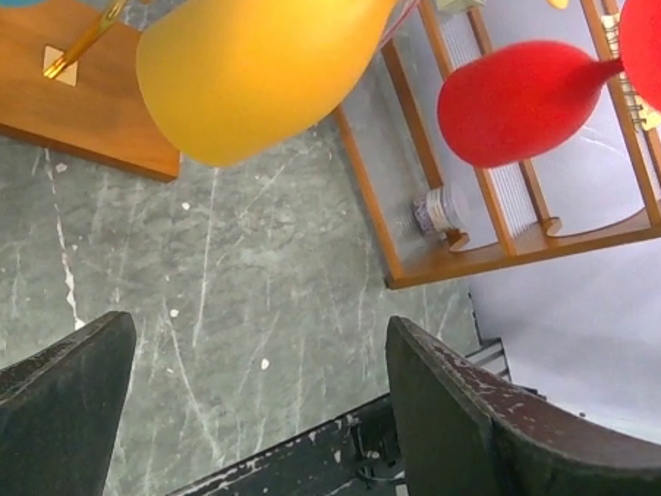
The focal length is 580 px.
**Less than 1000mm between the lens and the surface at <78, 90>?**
Yes.

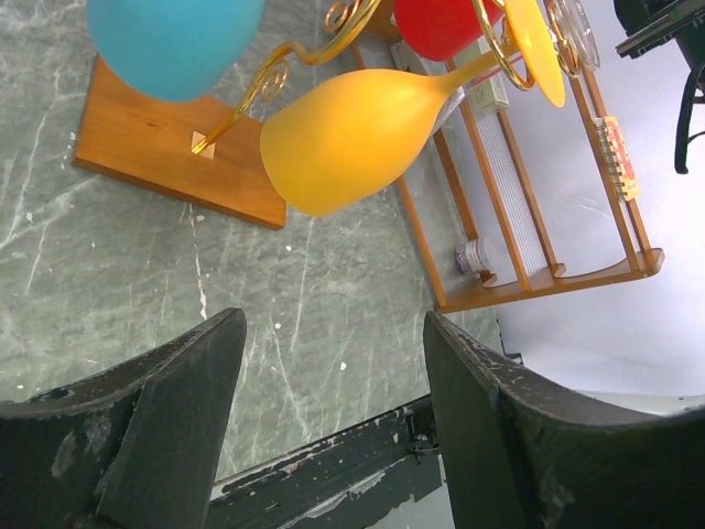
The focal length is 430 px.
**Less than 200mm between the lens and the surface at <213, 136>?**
No.

